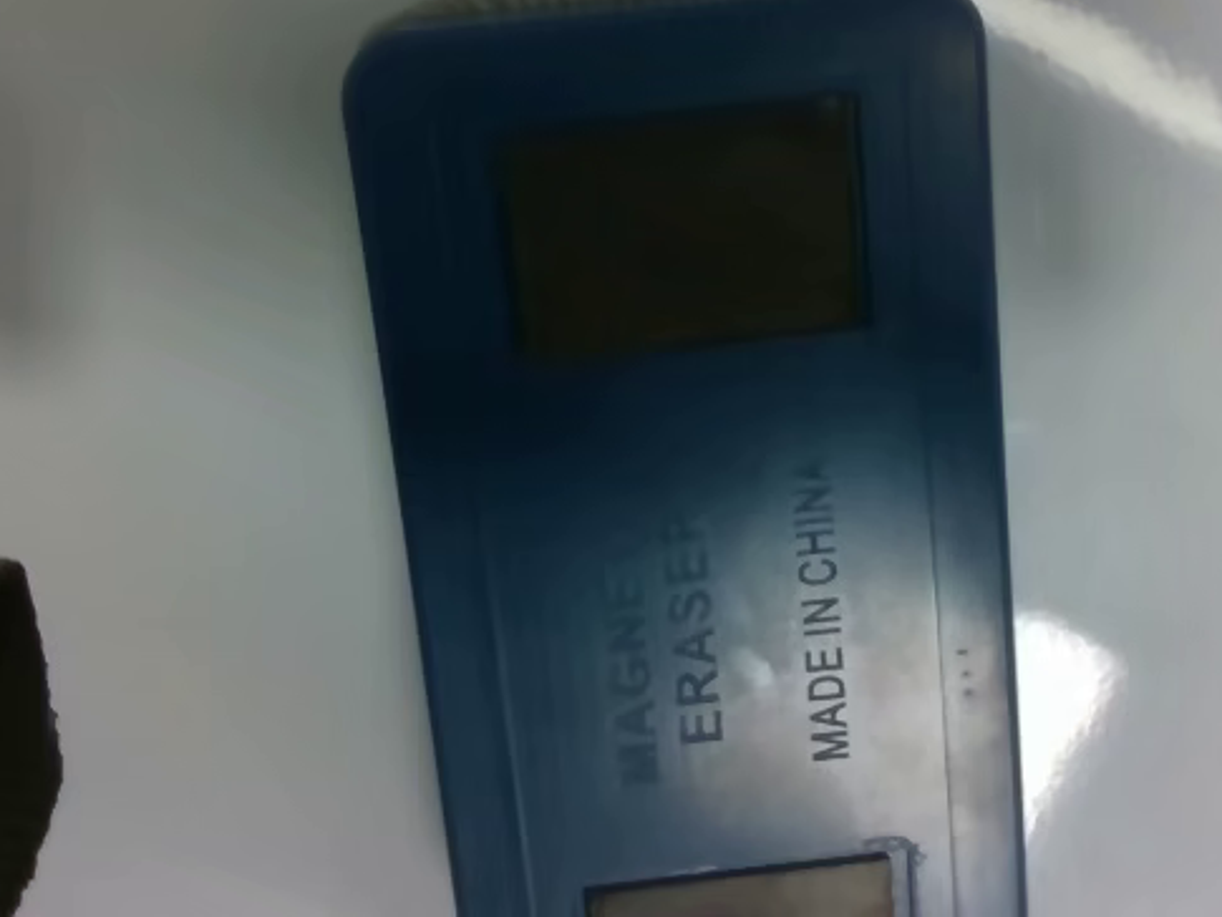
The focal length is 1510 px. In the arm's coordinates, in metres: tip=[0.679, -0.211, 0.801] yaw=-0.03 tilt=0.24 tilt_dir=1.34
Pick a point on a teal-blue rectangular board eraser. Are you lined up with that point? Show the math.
Teal-blue rectangular board eraser: at (696, 467)
Spot straight below the gripper: (685, 652)
Gap right in the picture ≈ 0.000 m
Gap up in the picture ≈ 0.017 m
Picture right, in the arm's axes = (cos(yaw), sin(yaw)) = (cos(-0.03), sin(-0.03)) = (1.000, -0.030)
Picture up, in the arm's axes = (-sin(yaw), cos(yaw)) = (0.030, 1.000)
Move = gap right × picture right + gap up × picture up = 0.000 × (1.000, -0.030) + 0.017 × (0.030, 1.000) = (0.001, 0.017) m
New position = tip + move = (0.679, -0.211) + (0.001, 0.017) = (0.680, -0.194) m
Distance to move = √(0.001² + 0.017²) = 0.017 m
Lined up (within 0.02 m)? 0.017 < 0.02, so yes
